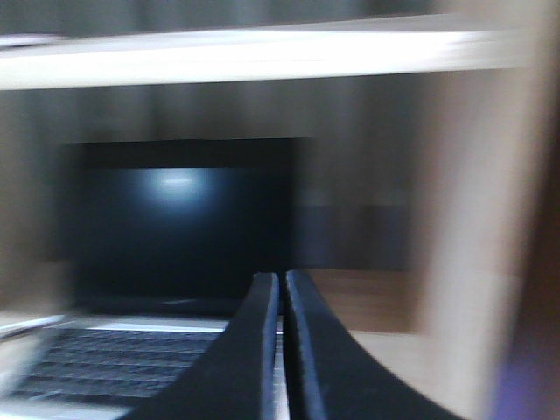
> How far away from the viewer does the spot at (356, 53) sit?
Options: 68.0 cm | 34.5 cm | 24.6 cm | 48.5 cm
24.6 cm
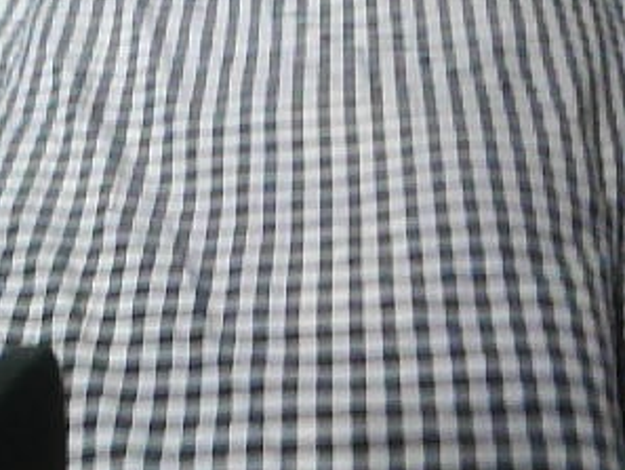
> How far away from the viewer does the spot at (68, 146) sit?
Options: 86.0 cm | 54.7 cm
86.0 cm
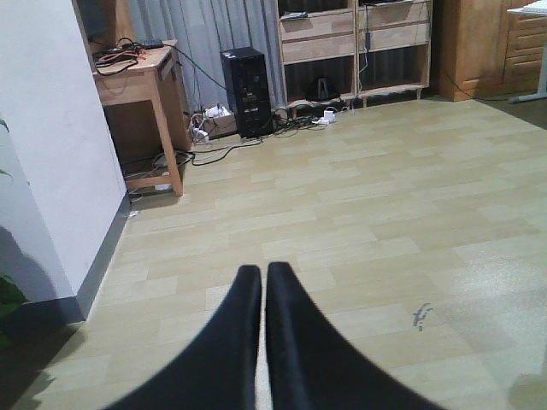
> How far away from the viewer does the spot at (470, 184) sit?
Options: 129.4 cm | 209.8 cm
209.8 cm
